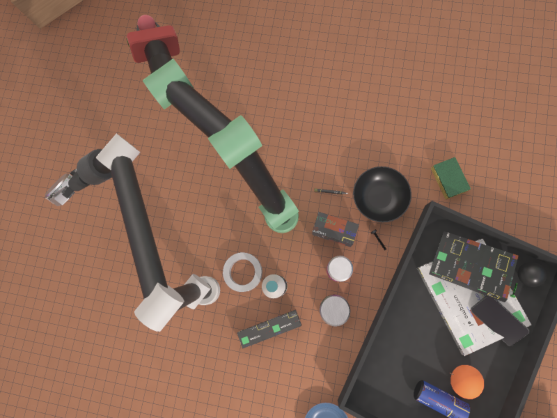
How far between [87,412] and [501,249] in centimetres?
126.8

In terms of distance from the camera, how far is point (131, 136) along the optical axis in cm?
131.3

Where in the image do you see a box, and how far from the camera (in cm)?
(335, 229), 112.3 cm

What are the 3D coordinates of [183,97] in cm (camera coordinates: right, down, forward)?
(-19.8, -23.2, 85.1)

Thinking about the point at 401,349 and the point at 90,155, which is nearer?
the point at 90,155

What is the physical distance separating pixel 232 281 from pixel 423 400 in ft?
1.955

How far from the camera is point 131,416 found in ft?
3.805

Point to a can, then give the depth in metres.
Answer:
(335, 310), 1.127 metres

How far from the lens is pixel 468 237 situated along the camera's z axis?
116.1 cm

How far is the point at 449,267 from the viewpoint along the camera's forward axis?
1095mm

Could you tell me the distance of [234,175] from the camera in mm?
1259

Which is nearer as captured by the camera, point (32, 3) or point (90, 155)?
point (90, 155)

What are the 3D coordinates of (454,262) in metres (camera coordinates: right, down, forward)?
(0.476, 0.144, 1.100)

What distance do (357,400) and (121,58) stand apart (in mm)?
1290

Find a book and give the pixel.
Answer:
(474, 266)

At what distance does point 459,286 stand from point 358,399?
0.413 meters

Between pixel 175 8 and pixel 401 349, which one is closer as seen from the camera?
pixel 401 349

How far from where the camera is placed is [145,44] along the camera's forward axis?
37.10 inches

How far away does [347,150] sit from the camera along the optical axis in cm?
124.0

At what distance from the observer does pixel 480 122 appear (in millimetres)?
1219
